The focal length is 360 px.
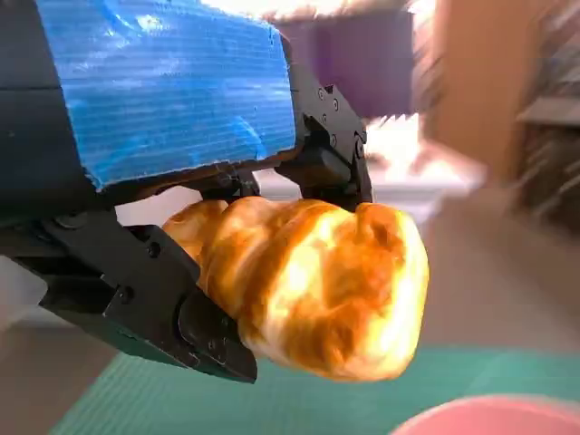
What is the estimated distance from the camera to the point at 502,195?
9.938 feet

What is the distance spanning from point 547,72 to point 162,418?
10.876ft

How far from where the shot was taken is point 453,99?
3088 millimetres

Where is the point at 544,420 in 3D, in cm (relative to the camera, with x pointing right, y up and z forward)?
(14.4, -11.3, 19.8)

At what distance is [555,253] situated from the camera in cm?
216.2

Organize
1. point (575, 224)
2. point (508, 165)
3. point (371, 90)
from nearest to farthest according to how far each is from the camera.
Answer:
point (371, 90), point (575, 224), point (508, 165)

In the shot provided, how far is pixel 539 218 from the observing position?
8.170ft

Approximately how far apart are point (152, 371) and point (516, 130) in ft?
10.718

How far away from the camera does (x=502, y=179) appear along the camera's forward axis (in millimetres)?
2994

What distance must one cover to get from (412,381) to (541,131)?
288.7cm

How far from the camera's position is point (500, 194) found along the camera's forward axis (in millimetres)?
3031

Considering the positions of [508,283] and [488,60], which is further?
[488,60]

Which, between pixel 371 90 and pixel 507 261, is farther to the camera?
pixel 507 261

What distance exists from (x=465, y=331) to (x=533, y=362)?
3.992 feet

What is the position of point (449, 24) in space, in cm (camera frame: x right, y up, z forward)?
(134.7, 163.1, 294.5)

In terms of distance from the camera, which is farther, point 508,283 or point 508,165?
point 508,165

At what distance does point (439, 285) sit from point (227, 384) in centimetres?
169.9

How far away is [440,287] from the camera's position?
1.794 metres

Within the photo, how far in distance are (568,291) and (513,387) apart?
183.0 cm

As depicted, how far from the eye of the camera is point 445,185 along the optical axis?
39.34 inches

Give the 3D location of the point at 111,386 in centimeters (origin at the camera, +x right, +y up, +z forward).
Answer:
(-17.8, -16.6, 35.1)

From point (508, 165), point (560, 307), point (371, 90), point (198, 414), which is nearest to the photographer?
point (198, 414)

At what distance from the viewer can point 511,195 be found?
9.490ft
